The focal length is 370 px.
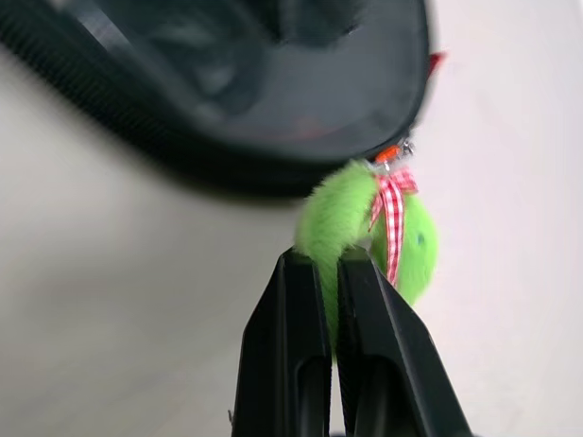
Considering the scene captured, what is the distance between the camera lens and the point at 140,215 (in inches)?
4.70

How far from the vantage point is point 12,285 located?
9.9cm

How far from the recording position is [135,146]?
126mm

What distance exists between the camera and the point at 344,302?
0.070 m

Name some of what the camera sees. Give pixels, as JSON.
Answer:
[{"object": "fuzzy green charm", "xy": [364, 231]}]

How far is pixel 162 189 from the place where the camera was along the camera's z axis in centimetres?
12.4

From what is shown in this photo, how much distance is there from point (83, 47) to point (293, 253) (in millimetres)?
91

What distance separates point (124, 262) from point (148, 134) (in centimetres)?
4.4

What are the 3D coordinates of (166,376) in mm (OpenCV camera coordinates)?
(-36, 46, 106)

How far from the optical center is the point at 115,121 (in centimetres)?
12.1

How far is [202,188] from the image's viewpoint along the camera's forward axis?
5.17 inches

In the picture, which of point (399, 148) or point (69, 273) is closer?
point (69, 273)

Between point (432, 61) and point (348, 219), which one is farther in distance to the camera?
point (432, 61)

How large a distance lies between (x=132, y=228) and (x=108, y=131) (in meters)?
0.033

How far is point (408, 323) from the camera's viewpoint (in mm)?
68

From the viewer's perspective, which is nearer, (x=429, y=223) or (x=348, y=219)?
(x=348, y=219)

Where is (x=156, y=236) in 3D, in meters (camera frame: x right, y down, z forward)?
(-0.044, 0.006, 0.121)

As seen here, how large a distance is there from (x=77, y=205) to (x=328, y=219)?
0.076m
